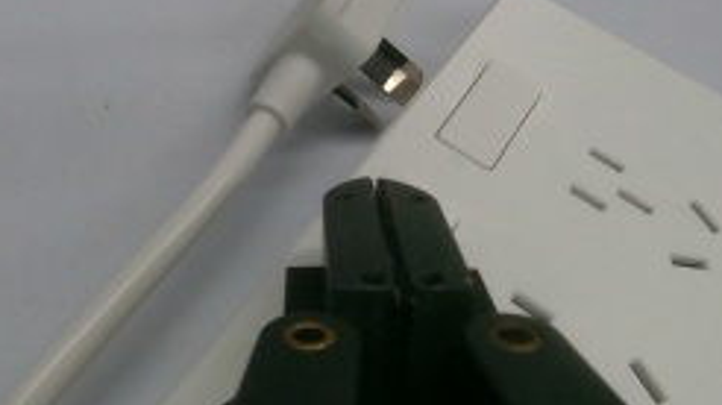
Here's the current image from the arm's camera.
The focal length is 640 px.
From the lens, the strip at (x=626, y=230) is about 130mm away.
Side to side, the width of the rocker switch at (x=488, y=112) is about 14mm.
Going straight from the strip at (x=626, y=230) to the rocker switch at (x=488, y=112) covers 37mm.
